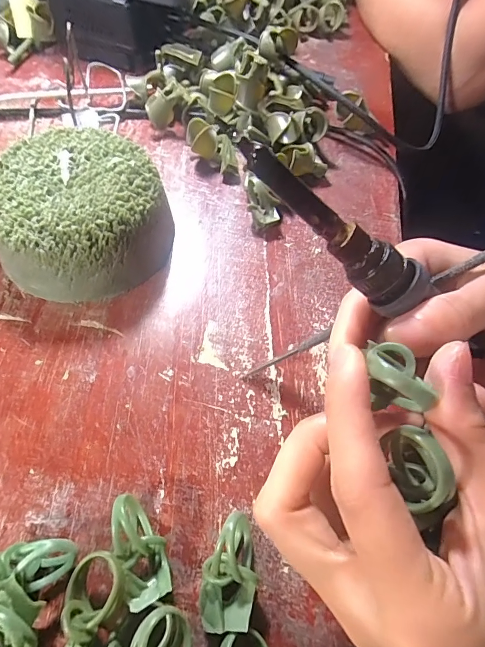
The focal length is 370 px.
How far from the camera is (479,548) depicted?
0.338 ft

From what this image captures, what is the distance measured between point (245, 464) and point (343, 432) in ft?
0.317

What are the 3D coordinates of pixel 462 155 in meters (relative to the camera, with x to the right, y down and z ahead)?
(0.298, -0.225, 0.539)

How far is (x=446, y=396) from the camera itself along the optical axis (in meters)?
0.114

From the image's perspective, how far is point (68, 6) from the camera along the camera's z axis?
0.324 metres

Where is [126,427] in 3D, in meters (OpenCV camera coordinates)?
(-0.062, 0.056, 0.193)

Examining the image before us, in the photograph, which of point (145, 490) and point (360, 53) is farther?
point (360, 53)

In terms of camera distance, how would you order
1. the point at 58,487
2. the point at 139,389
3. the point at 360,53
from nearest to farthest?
the point at 58,487 → the point at 139,389 → the point at 360,53

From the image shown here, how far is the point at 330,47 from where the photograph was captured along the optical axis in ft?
1.302

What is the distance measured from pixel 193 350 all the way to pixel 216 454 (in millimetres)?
62

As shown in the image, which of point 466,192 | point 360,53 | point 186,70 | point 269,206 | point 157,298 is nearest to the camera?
point 157,298

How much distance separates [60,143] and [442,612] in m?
0.276

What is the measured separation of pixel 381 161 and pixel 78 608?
1.142 ft

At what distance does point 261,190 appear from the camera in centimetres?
26.1

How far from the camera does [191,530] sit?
0.560ft

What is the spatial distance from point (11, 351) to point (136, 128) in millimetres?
210

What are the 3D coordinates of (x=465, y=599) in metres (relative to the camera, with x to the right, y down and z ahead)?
(0.056, 0.070, 0.092)

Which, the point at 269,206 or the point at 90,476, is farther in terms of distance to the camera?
the point at 269,206

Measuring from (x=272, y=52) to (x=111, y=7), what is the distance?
0.453 ft

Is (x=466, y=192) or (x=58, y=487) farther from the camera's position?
(x=466, y=192)

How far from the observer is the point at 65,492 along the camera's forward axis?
0.174m

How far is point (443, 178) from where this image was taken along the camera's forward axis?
570 millimetres

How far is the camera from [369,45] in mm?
403
